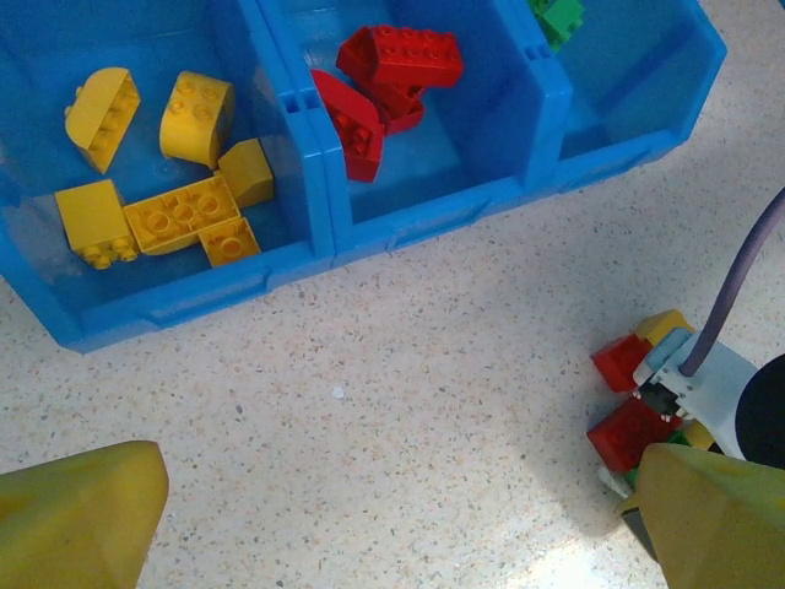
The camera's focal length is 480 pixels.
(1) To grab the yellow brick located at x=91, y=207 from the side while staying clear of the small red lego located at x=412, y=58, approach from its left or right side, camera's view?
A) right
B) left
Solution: B
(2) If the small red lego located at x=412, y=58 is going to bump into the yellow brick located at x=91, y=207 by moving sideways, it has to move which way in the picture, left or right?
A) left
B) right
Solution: A
